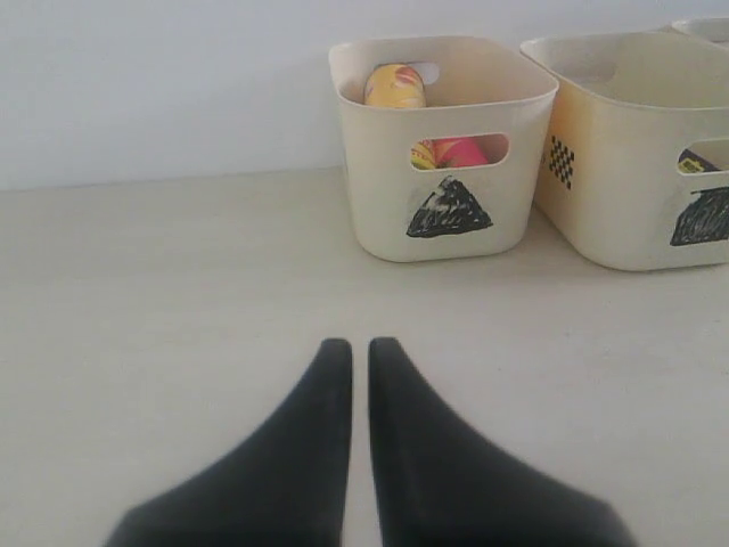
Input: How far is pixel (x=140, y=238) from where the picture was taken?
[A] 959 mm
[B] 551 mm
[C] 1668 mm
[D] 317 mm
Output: B
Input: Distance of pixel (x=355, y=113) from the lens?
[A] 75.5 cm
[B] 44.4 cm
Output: B
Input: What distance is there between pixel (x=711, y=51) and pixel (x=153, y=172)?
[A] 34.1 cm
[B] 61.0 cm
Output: B
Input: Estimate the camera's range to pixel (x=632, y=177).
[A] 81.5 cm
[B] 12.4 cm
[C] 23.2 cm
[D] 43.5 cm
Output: D
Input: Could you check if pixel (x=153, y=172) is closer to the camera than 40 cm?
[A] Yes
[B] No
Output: B
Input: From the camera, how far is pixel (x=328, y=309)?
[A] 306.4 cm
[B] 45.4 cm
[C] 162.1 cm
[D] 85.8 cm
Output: B
